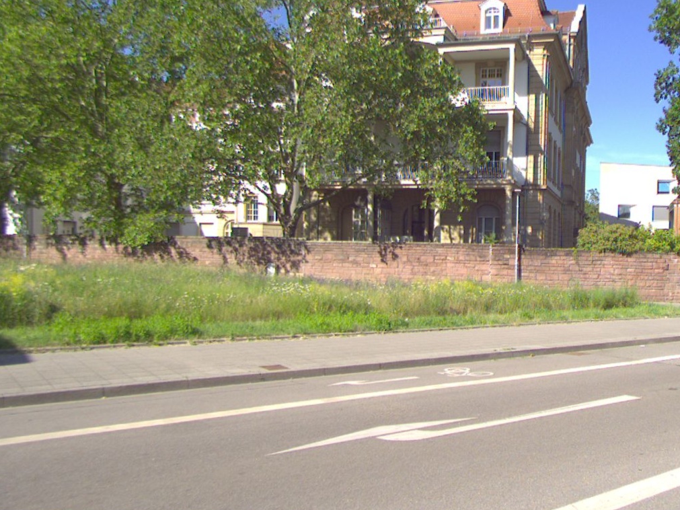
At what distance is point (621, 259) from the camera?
28354 millimetres

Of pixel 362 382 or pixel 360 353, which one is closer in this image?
pixel 362 382

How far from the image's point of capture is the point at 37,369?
9.48 metres

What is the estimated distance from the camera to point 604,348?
43.2ft

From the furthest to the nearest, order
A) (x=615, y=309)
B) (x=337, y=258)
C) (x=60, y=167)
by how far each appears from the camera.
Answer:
(x=60, y=167) → (x=337, y=258) → (x=615, y=309)

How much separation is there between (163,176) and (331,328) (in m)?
21.4

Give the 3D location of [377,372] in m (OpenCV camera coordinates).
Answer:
(0.59, 1.70, 10.09)

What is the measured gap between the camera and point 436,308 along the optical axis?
17.1 meters

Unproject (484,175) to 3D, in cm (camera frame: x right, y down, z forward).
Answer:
(935, -494, 4222)

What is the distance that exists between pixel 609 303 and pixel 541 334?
309 inches

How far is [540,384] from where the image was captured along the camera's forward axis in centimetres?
888

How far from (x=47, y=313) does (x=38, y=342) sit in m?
1.72

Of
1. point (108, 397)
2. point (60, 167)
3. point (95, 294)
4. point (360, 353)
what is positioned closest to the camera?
point (108, 397)

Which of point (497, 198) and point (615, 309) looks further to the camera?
point (497, 198)

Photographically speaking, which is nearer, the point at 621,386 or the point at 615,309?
the point at 621,386

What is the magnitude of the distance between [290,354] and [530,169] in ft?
109

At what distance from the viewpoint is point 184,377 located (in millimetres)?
9052

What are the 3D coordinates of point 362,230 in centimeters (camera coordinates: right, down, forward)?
(155, -153, 4325)

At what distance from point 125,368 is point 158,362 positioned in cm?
54

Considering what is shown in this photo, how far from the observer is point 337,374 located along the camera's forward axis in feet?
32.5

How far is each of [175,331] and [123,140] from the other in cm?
2203

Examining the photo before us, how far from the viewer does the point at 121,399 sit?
27.0 feet

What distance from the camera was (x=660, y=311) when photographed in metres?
19.9
